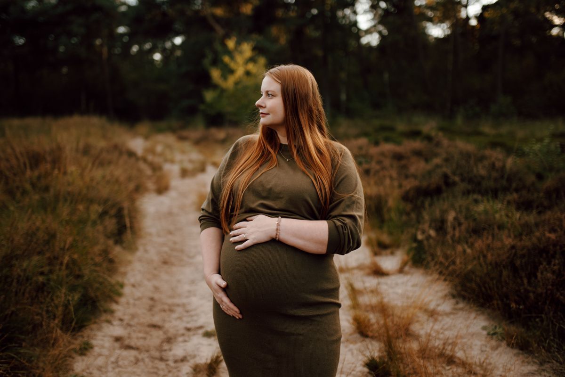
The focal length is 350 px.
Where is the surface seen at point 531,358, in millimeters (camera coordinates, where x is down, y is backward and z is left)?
(1252, -2584, -1835)

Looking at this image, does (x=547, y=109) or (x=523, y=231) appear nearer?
(x=523, y=231)

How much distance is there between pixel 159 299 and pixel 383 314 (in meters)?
2.44

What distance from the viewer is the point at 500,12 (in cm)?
1628

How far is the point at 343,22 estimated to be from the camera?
2375cm

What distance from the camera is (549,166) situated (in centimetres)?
506

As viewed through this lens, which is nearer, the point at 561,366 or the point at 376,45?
the point at 561,366

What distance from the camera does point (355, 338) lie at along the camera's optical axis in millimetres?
3049

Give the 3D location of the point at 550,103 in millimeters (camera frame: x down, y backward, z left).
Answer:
(-4130, -17031, -13008)

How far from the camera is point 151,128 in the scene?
19578 millimetres

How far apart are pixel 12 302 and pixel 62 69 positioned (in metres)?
27.5

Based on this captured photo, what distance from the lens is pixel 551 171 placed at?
504cm

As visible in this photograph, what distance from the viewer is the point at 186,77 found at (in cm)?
2475

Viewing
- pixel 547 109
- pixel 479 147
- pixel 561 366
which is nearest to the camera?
pixel 561 366

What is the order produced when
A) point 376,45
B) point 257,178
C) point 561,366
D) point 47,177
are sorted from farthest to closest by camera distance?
point 376,45 > point 47,177 > point 561,366 > point 257,178

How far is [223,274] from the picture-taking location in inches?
71.8

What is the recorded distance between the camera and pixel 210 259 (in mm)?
1918

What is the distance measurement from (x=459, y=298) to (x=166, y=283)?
3.28 m

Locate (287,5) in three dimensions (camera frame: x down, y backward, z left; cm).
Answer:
(-1164, -2236, -32)

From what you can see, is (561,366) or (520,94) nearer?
(561,366)

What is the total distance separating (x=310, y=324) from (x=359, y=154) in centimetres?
664

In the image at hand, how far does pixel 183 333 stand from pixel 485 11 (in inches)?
794

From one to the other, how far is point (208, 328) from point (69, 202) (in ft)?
8.18
